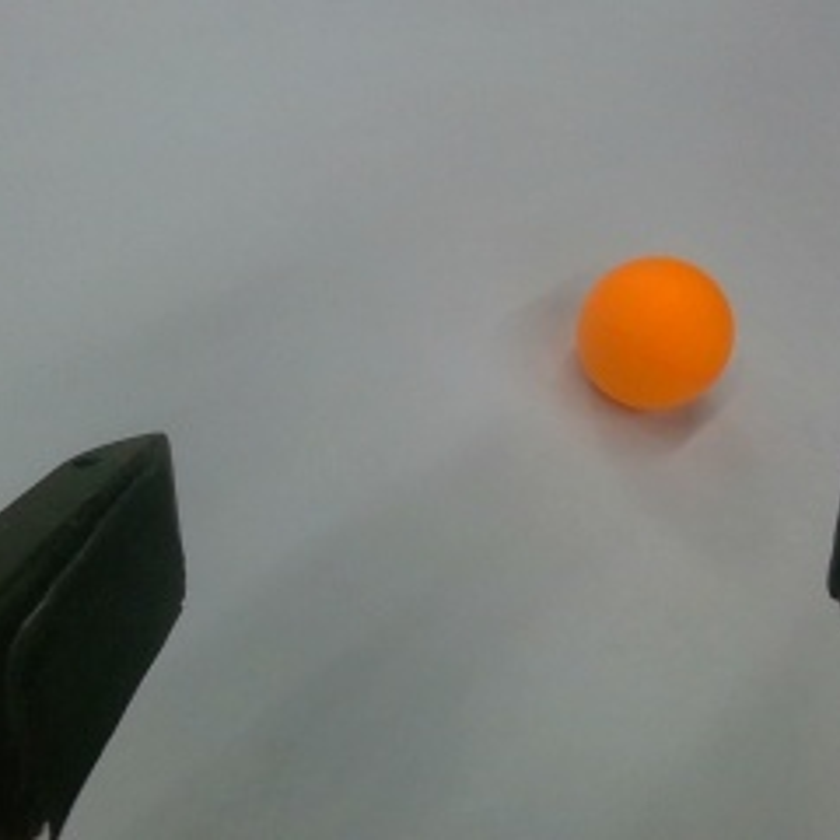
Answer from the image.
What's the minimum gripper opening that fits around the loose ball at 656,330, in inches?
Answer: Probably around 1.6 in.
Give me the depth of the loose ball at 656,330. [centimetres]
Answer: Roughly 18.5 cm.
